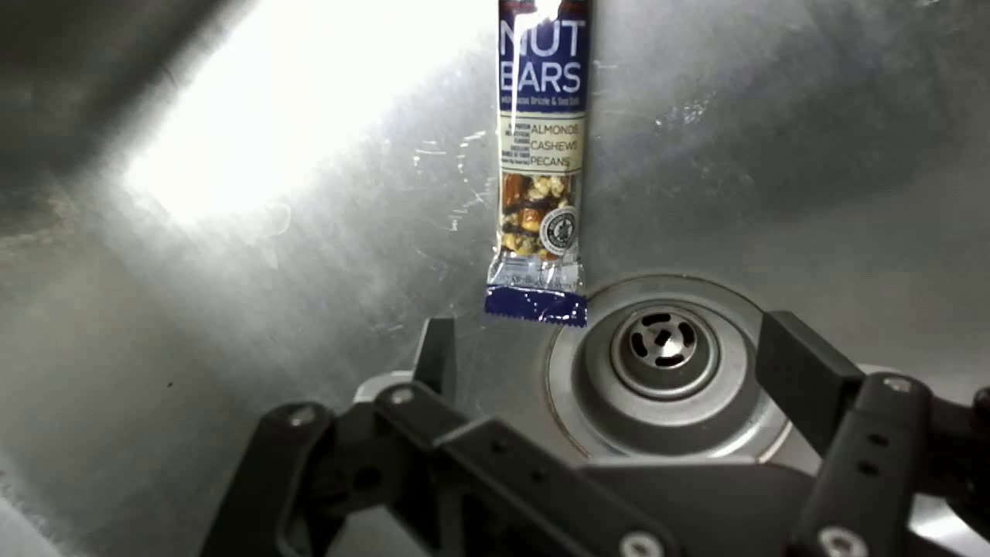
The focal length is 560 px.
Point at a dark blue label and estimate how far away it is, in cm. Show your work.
Position in the image: (544, 76)
Endpoints: (499, 57), (588, 57)
Size in pixels = 588 − 499 = 89 px
Actual size ≈ 3.4 cm
Distance from the camera = focal length × actual size / size in pixels = 560 × 3.4 / 89 = 21.4 cm
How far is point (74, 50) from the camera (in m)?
0.24
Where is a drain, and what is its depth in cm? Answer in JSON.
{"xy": [658, 395], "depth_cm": 28.4}
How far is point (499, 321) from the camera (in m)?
0.27
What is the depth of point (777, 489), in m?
0.09
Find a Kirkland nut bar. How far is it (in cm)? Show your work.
Position in the image: (534, 273)
Endpoints: (501, 162), (582, 163)
Size in pixels = √((582 − 501)² + (163 − 162)²) = 81 px
Actual size ≈ 3.3 cm
Distance from the camera = focal length × actual size / size in pixels = 560 × 3.3 / 81 = 22.8 cm
